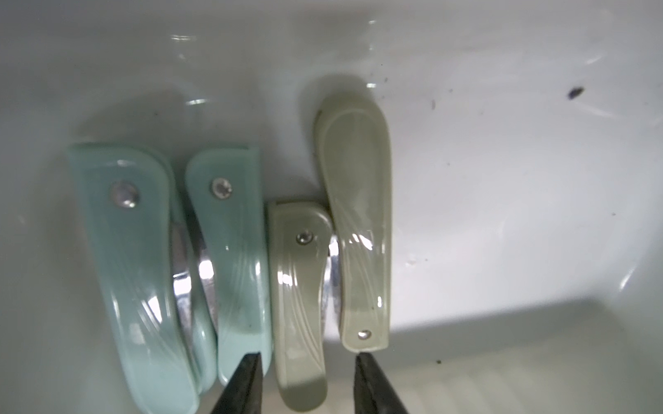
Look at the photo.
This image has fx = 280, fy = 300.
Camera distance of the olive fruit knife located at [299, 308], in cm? 10.5
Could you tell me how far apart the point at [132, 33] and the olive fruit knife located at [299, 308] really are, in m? 0.096
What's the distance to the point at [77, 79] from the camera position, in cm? 6.9
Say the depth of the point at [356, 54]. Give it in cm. 8.4
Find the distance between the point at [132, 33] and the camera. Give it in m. 0.068
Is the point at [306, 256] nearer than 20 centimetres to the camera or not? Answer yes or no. Yes.
